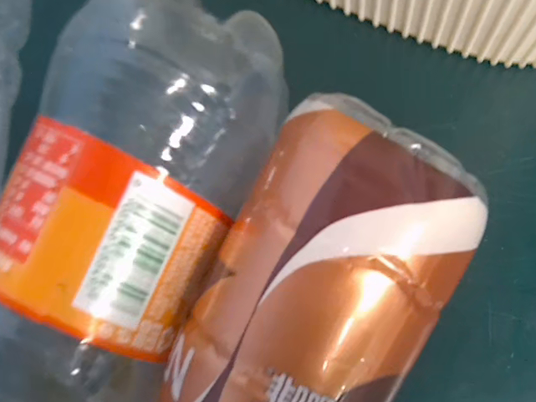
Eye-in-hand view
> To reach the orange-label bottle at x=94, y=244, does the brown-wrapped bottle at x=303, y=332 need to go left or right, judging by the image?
left
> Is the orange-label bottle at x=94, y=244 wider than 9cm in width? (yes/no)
no
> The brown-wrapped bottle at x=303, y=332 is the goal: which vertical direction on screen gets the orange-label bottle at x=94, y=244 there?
down
